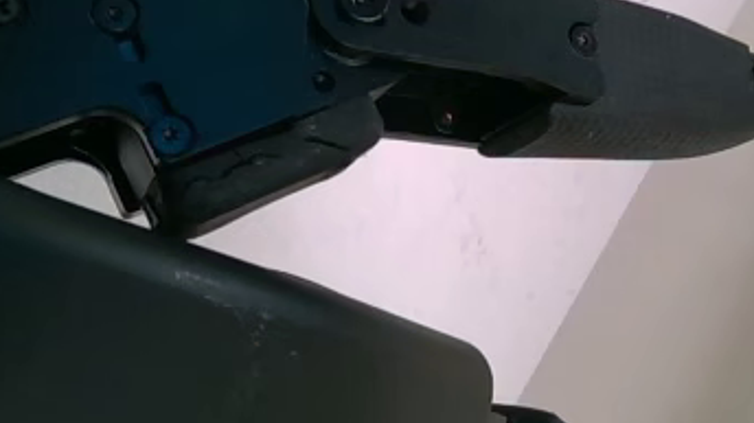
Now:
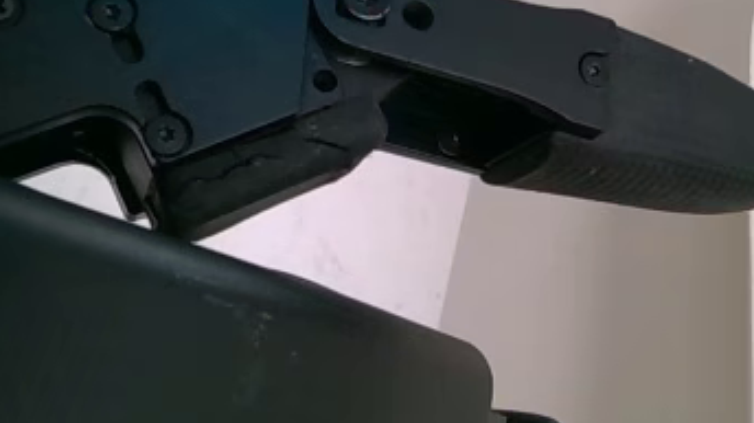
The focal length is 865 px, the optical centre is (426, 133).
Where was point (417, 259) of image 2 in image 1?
[562, 255]
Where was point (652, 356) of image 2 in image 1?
out of view
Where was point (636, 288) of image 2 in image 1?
out of view
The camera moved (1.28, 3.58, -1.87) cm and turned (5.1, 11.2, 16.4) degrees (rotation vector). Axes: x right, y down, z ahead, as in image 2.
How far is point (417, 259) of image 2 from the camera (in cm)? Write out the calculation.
Match in image 1: (562, 255)
Lens distortion: small
With the camera's turn undone = (562, 255) rotated by (-5.1, -11.2, -16.4) degrees = (435, 312)
Parallax in y = 312 - 259 = 53 px
Pixels from centre = 312 - 133 = 179 px
Depth = (focal length * move down - pixels from centre * move ahead) / parallax = (865 * 3.58 - 179 * (-1.87)) / 53 = (3096.7 - (-334.73)) / 53 = 3431.43 / 53 = 64.7 cm
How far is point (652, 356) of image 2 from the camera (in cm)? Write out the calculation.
Match in image 1: out of view, so can't triangulate
Depth by eye: about 89.2 cm
